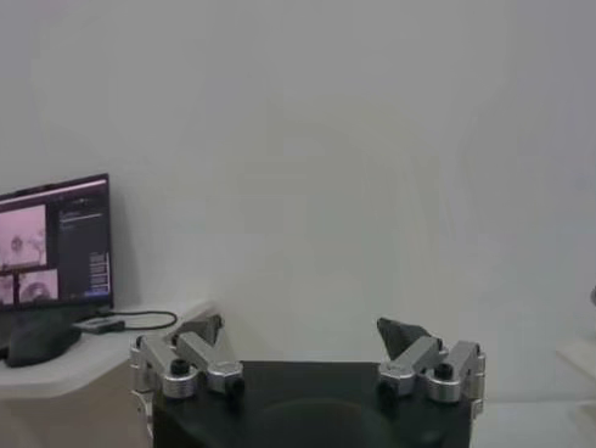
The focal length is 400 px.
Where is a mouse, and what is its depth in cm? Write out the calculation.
Location: (44, 337)
Edges: (7, 352), (77, 328)
Span in pixels = sqrt((77 - 7)**2 + (352 - 328)**2) = 74 px
Real span ~ 8.5 cm
Depth = focal length * real span / span in pixels = 400 * 8.5 / 74 = 45.9 cm
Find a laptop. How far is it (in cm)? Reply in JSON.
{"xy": [38, 253], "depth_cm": 75.4}
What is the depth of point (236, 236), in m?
0.695
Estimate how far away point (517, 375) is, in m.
0.590
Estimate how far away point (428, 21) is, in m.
0.626
